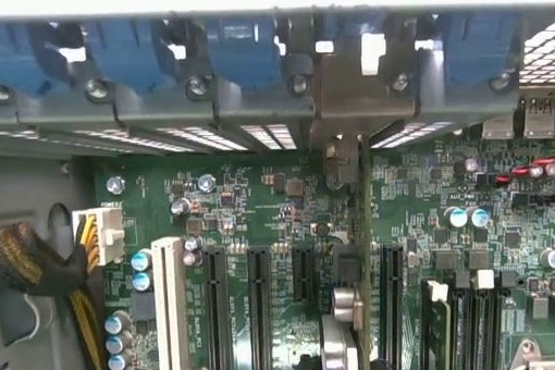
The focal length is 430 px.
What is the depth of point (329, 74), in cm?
8.8
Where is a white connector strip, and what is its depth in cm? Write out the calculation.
Location: (168, 248)
Endpoints: (157, 332), (186, 330)
Span in pixels = √((186 - 157)² + (332 - 330)²) = 29 px
Real span ≈ 1.3 cm
Distance from the camera = focal length × real span / span in pixels = 430 × 1.3 / 29 = 19.3 cm
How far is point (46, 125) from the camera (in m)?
0.091
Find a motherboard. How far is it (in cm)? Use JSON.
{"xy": [544, 243], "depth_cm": 20.1}
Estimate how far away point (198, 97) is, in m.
0.087
